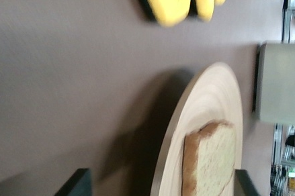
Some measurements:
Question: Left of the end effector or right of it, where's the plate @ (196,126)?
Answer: right

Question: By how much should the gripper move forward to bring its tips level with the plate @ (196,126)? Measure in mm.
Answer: 153

